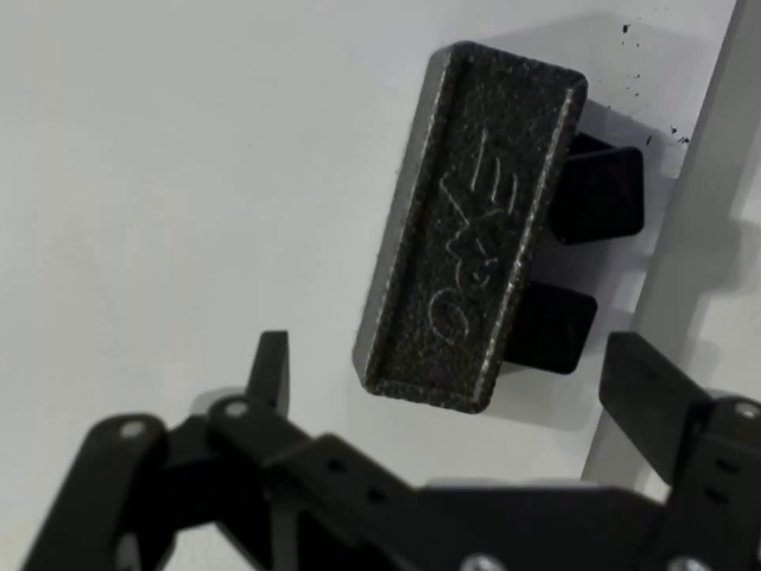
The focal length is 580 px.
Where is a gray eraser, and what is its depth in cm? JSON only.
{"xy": [472, 231], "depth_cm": 20.4}
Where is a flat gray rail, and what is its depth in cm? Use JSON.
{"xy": [710, 175], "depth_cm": 26.3}
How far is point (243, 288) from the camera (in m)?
0.232
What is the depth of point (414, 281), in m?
0.207
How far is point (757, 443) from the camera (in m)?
0.102
